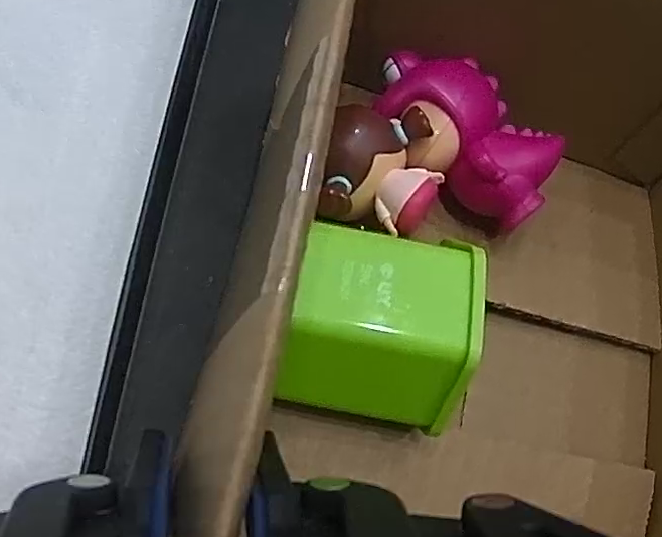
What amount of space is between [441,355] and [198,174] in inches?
4.24

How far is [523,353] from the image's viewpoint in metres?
0.24

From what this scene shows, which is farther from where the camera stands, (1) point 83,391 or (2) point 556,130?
(2) point 556,130

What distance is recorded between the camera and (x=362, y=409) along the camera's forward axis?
0.650 ft

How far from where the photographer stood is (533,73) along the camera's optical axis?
24.3 cm

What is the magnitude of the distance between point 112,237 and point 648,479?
0.20 m

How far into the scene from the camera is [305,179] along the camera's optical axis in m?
0.13

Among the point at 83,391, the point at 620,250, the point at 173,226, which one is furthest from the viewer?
the point at 620,250

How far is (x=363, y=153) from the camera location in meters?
0.22

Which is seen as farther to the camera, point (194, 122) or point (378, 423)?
point (194, 122)

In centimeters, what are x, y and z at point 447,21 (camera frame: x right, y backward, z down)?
(3.9, -22.9, -7.8)

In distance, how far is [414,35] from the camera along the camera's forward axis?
0.772ft

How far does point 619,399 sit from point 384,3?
154 millimetres

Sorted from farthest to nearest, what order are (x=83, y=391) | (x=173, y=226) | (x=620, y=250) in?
(x=620, y=250), (x=173, y=226), (x=83, y=391)

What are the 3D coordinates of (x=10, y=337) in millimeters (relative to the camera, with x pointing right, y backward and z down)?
(-96, -210, 21)

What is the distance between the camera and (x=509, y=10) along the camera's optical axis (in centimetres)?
22.1

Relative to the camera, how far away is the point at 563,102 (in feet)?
0.82

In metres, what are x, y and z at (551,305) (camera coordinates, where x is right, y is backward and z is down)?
(0.076, -0.249, 0.012)

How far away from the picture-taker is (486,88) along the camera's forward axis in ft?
0.78

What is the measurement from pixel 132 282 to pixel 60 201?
49 mm

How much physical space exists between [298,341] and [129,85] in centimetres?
12.8

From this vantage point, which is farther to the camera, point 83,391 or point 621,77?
point 621,77

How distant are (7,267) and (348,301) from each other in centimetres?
11.1
